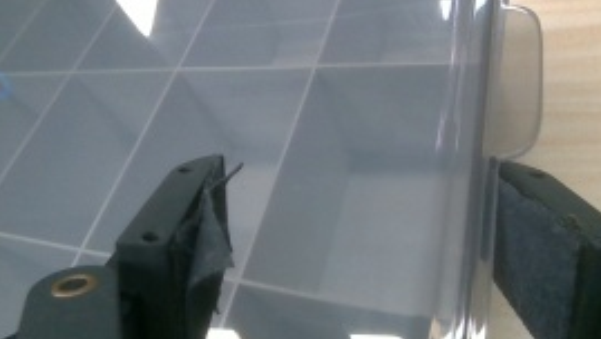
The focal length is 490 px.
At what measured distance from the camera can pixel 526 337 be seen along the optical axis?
16.1cm

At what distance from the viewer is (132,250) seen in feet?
0.23

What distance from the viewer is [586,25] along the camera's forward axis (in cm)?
21.4

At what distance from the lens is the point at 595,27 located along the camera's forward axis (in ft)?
0.69

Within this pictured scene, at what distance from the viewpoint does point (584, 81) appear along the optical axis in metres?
0.20

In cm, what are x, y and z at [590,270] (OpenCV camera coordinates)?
(4.3, 1.5, 7.1)

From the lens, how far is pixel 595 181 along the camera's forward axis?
178 millimetres

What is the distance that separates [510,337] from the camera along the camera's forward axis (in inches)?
6.38

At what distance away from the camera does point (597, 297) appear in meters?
0.07

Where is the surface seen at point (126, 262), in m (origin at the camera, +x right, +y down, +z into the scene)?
(-0.025, 0.013, 0.071)

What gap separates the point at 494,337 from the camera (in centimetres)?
16.4

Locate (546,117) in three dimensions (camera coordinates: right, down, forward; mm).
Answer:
(102, -22, 198)
